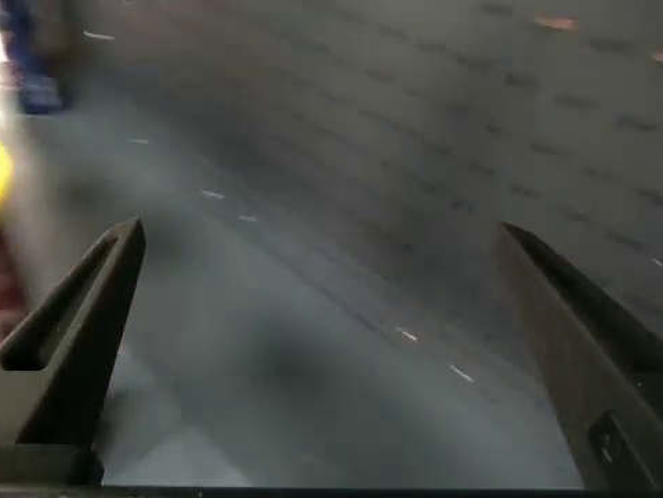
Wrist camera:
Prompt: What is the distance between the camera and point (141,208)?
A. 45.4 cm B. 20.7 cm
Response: A. 45.4 cm

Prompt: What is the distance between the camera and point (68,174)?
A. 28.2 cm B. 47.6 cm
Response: B. 47.6 cm

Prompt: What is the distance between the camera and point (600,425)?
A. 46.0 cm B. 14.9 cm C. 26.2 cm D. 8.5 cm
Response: D. 8.5 cm

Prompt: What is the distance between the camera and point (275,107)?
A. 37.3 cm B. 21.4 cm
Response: A. 37.3 cm

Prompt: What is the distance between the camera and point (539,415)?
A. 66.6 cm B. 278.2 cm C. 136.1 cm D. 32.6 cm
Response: D. 32.6 cm

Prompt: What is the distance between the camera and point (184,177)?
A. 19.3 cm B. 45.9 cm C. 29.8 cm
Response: B. 45.9 cm

